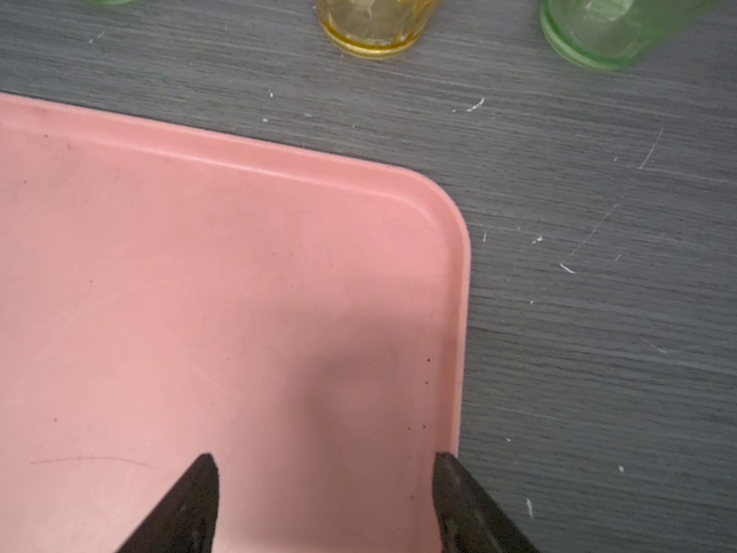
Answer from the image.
For the spot at pixel <563, 290> versus the spot at pixel <268, 380>, the deeper object is the spot at pixel <563, 290>.
From the lens, the spot at pixel <401, 421> is about 141 mm away.
The Euclidean distance from the spot at pixel <401, 421> to the spot at pixel <268, 380> measures 56 mm.
The spot at pixel <301, 383> appears at a camera distance of 138 mm.
Checking the spot at pixel <469, 518> against the spot at pixel <415, 59>, the farther from the camera turns out to be the spot at pixel <415, 59>.
A straight line from the spot at pixel <267, 74> to the spot at pixel <301, 383> would be 144 mm long.
